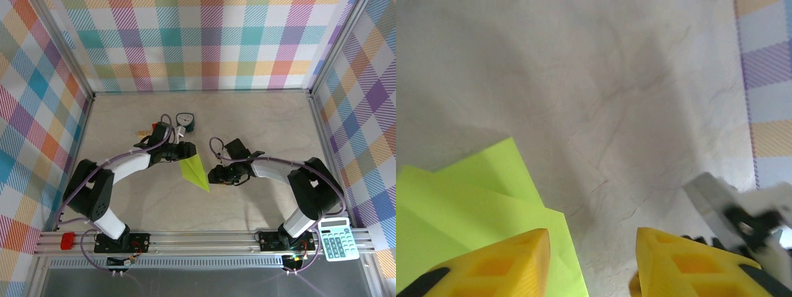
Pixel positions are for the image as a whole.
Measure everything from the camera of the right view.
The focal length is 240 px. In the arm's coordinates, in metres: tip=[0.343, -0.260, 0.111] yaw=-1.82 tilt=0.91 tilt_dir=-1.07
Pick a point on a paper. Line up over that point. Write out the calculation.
Paper: pixel (470, 198)
Spot straight below the gripper: (495, 215)
Error right in the image ≈ -0.017 m
Error up in the image ≈ 0.012 m
Image right, in the arm's axes = (cos(yaw), sin(yaw)) = (cos(-1.82), sin(-1.82)) = (-0.247, -0.969)
Image up, in the arm's axes = (-sin(yaw), cos(yaw)) = (0.969, -0.247)
Move = error right · image right + error up · image up = -0.017 · (-0.247, -0.969) + 0.012 · (0.969, -0.247) = (0.016, 0.014) m
New position = tip + move = (0.343, -0.260) + (0.016, 0.014) = (0.359, -0.246) m
Distance to move = √(0.016² + 0.014²) = 0.021 m
Lined up to begin with (within 0.02 m)? 0.021 ≥ 0.02, so no
